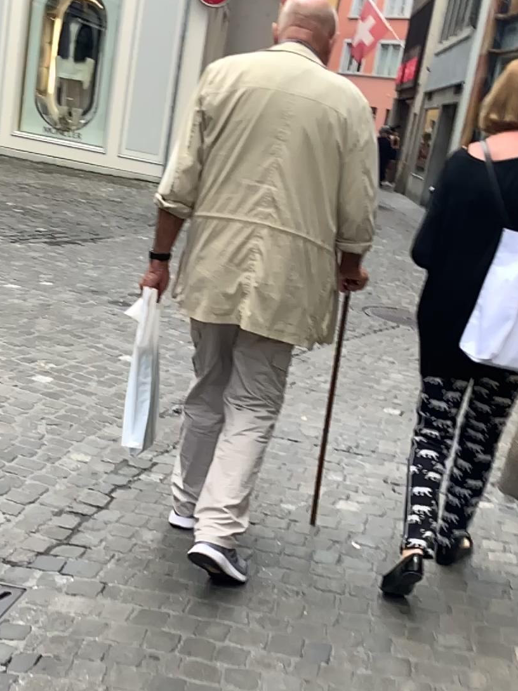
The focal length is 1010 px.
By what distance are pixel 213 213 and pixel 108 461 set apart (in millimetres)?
1316

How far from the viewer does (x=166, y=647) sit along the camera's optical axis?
2.55 m

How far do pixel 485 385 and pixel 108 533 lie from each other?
1.26m

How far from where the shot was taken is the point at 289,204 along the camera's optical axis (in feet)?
9.10

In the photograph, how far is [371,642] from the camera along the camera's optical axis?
271 centimetres

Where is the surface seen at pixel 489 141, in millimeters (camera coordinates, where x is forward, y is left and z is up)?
(2867, -644, 564)

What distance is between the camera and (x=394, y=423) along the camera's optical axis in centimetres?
486

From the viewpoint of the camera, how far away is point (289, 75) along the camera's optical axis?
2796mm

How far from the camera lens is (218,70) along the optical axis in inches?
113

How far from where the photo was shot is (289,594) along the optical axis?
2933 mm

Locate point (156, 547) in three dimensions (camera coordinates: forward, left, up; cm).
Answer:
(313, 32, -63)

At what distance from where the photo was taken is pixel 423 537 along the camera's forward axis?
2.92 m

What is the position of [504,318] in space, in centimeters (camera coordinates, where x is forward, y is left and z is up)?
(273, -66, 7)

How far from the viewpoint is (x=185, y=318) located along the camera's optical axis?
2948mm

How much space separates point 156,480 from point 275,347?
91 centimetres
